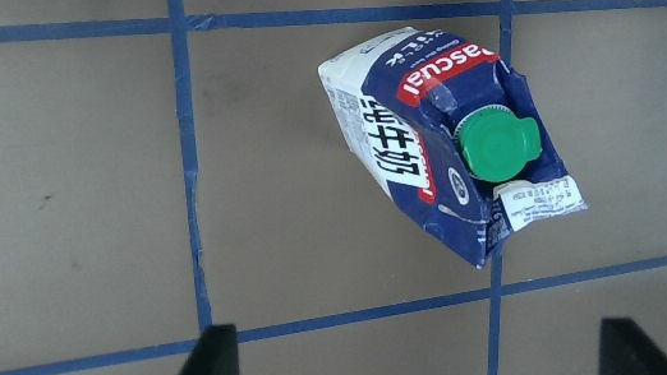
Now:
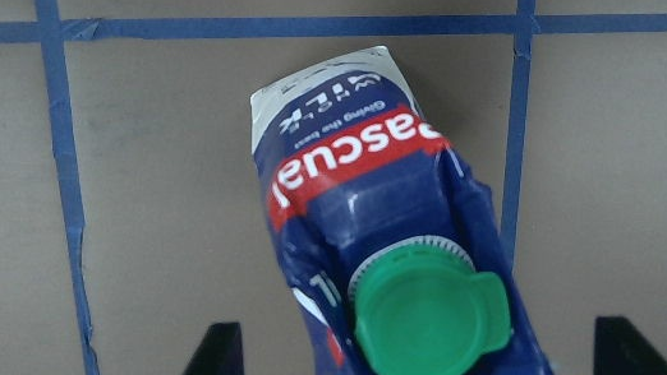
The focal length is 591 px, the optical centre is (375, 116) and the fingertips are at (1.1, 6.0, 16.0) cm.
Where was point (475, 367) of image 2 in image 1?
[523, 171]
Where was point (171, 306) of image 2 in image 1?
[261, 229]
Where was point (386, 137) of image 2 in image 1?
[465, 56]
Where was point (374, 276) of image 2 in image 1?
[470, 123]
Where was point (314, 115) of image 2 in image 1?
[414, 52]
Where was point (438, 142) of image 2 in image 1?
[494, 56]
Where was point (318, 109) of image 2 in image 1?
[414, 49]
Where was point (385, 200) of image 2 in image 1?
[470, 87]
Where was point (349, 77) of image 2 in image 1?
[425, 32]
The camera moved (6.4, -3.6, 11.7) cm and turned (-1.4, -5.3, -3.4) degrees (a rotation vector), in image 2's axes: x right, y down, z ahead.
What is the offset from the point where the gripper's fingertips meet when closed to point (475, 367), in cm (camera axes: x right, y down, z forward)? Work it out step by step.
In image 1: (523, 171)
Lens distortion: small
With the camera's turn undone = (523, 171) rotated by (1.4, 5.3, 3.4) degrees = (579, 168)
Parallax in y = 168 - 367 = -199 px
Pixels from centre = 168 - 116 = 52 px
Depth = (focal length · move down - pixels from centre · move ahead) / parallax = (591 · (-3.6) - 52 · 11.7) / (-199) = (-2127.6 - 608.4) / (-199) = -2736 / (-199) = 13.7 cm
Right of the camera = (x - centre x) · depth / focal length = (475 - 375) · 13.7 / 591 = 2.3 cm
Down from the camera = (y - centre y) · depth / focal length = (367 - 116) · 13.7 / 591 = 5.8 cm
From the fingertips = (right, down, depth) - fingertips = (2.3, 5.8, 13.7) - (1.1, 6.0, 16.0) = (1.2, -0.2, -2.3) cm
Between the fingers? yes
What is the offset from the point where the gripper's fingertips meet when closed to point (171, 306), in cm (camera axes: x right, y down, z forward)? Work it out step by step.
In image 1: (261, 229)
Lens distortion: small
With the camera's turn undone = (261, 229) rotated by (1.4, 5.3, 3.4) degrees = (311, 207)
Parallax in x = 311 - 171 = 140 px
Pixels from centre = 311 - 375 = -64 px
Depth = (focal length · move right - pixels from centre · move ahead) / parallax = (591 · 6.4 - (-64) · 11.7) / 140 = (3782.4 - (-748.8)) / 140 = 4531.2 / 140 = 32.4 cm
Right of the camera = (x - centre x) · depth / focal length = (171 - 375) · 32.4 / 591 = -11.2 cm
Down from the camera = (y - centre y) · depth / focal length = (306 - 116) · 32.4 / 591 = 10.4 cm
From the fingertips = (right, down, depth) - fingertips = (-11.2, 10.4, 32.4) - (1.1, 6.0, 16.0) = (-12.3, 4.4, 16.4) cm
Between the fingers? no
